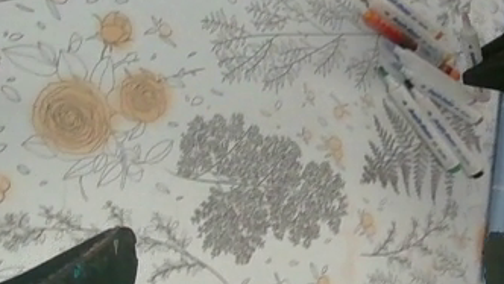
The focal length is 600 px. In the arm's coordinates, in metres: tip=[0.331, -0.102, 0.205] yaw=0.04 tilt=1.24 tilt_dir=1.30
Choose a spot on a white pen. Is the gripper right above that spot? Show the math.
White pen: pixel (406, 105)
Where the gripper would land: (59, 276)
Gap right in the image ≈ 0.241 m
Gap up in the image ≈ 0.139 m
Image right, in the arm's axes = (cos(yaw), sin(yaw)) = (cos(0.04), sin(0.04)) = (0.999, 0.040)
Image up, in the arm's axes = (-sin(yaw), cos(yaw)) = (-0.040, 0.999)
Move = gap right · image right + gap up · image up = 0.241 · (0.999, 0.040) + 0.139 · (-0.040, 0.999) = (0.235, 0.149) m
New position = tip + move = (0.331, -0.102) + (0.235, 0.149) = (0.566, 0.047) m
Distance to move = √(0.235² + 0.149²) = 0.278 m
Lined up (within 0.02 m)? 0.278 ≥ 0.02, so no
